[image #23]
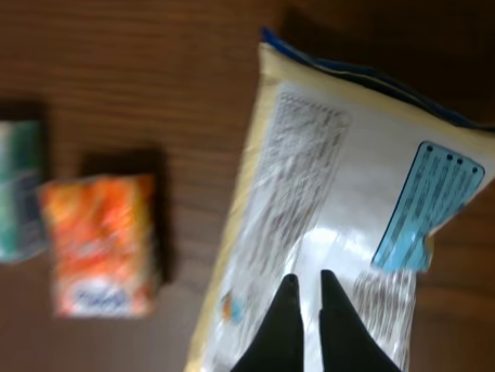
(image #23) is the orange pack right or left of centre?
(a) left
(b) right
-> (a)
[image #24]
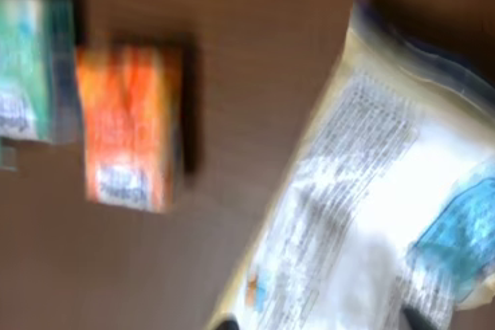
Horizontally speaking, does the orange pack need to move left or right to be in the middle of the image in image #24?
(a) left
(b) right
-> (b)
